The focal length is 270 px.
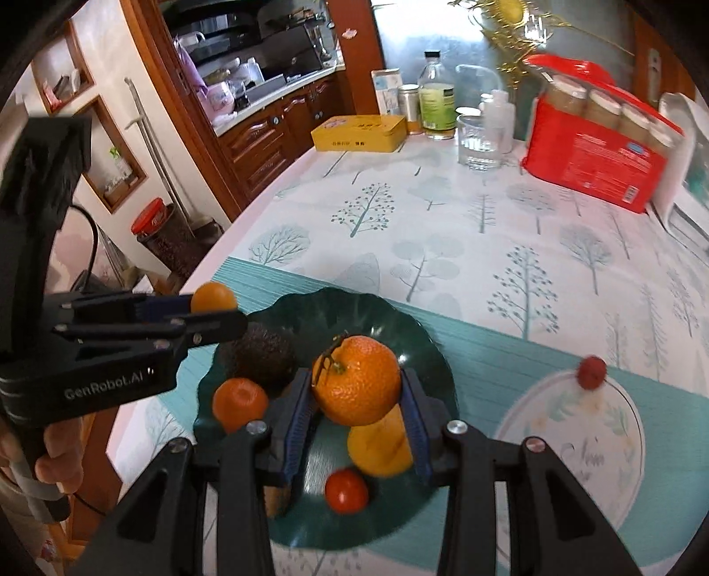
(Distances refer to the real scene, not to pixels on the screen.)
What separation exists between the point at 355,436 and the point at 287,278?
8.53 inches

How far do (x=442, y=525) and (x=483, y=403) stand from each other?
113 mm

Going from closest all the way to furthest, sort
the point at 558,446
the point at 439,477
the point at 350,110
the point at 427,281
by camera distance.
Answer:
1. the point at 439,477
2. the point at 558,446
3. the point at 427,281
4. the point at 350,110

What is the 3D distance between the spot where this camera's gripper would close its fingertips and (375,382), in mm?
27

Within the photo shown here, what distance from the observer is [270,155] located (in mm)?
1290

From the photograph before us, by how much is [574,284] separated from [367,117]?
51.0 centimetres

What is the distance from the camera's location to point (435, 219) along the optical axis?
13.18 inches

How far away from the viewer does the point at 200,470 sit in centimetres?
6.2

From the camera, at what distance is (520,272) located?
10.51 inches

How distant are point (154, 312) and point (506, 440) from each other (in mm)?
281

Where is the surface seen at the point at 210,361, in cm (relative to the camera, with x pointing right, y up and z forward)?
(-17.1, -6.7, 28.2)

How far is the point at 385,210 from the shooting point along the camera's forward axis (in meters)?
0.362

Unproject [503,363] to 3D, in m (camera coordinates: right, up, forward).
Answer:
(0.136, -0.055, 0.220)

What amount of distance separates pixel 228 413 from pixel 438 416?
0.163 meters

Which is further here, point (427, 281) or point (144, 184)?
point (144, 184)

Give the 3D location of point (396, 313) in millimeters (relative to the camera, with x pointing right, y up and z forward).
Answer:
(37, -8, 241)

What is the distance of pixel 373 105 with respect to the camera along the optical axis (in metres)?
0.516

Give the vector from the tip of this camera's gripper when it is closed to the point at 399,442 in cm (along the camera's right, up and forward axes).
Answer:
(2.7, -5.2, 2.7)

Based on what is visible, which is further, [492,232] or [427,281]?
[492,232]

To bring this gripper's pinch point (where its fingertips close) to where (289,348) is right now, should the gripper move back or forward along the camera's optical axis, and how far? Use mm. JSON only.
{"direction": "forward", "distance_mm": 105}

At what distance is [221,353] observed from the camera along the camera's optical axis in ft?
0.721

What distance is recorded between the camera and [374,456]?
0.512ft

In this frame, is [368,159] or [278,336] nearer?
[278,336]

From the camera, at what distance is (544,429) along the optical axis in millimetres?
177

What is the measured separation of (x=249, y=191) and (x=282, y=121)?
49.6 centimetres

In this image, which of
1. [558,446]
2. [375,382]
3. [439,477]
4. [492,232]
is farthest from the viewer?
[492,232]

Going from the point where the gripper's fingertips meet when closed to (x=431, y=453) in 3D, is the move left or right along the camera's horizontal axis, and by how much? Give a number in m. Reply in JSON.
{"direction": "right", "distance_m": 0.022}
